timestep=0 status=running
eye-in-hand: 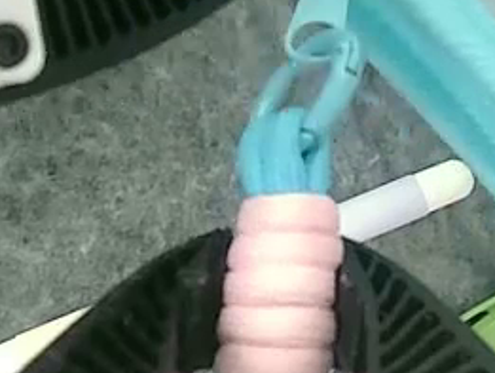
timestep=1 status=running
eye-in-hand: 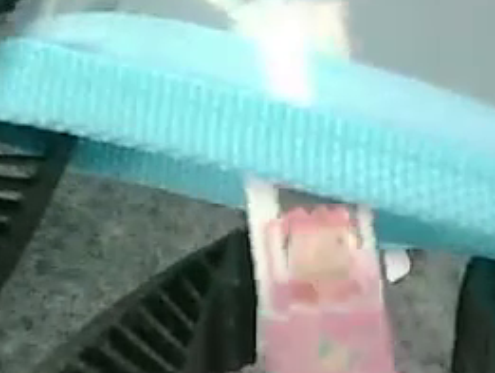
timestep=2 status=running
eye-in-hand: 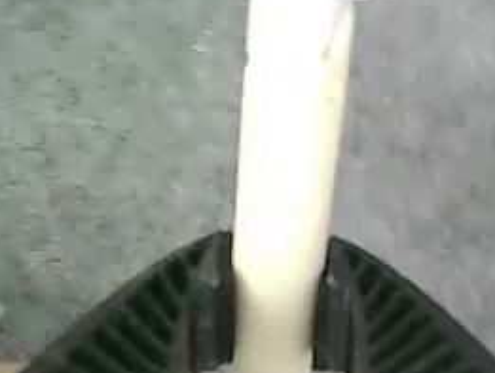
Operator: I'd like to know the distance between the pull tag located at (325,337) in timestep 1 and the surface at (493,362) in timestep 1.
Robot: The straight-line distance between the pull tag located at (325,337) in timestep 1 and the surface at (493,362) in timestep 1 is 0.8 inches.
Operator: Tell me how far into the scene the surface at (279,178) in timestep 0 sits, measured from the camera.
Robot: Relative to the camera, the surface at (279,178) in timestep 0 sits at a depth of 4.9 inches.
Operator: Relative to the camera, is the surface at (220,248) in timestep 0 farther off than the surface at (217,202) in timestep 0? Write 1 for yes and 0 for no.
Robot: 0
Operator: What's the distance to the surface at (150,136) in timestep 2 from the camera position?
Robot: The z-distance from the camera to the surface at (150,136) in timestep 2 is 9.4 inches.
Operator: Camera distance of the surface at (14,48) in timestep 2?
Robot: The z-distance from the camera to the surface at (14,48) in timestep 2 is 9.2 inches.
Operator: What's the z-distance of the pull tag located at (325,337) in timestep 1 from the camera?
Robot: The camera is separated from the pull tag located at (325,337) in timestep 1 by 4.4 inches.
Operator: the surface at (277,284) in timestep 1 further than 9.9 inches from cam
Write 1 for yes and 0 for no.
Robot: 0
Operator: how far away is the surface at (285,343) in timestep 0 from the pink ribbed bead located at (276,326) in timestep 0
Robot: The distance from the pink ribbed bead located at (276,326) in timestep 0 to the surface at (285,343) in timestep 0 is 0.1 inches.
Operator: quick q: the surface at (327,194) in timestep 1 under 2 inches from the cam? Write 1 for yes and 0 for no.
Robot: 0
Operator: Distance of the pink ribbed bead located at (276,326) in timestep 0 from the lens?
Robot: The pink ribbed bead located at (276,326) in timestep 0 lies at roughly 4.6 inches from the camera.
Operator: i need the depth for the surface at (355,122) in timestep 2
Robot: From where the picture was taken, the surface at (355,122) in timestep 2 is about 9.3 inches away.
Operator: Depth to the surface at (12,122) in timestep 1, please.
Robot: Seen from the camera, the surface at (12,122) in timestep 1 lies at a depth of 4.8 inches.
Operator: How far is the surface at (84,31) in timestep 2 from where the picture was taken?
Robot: The surface at (84,31) in timestep 2 sits 9.1 inches from the camera.
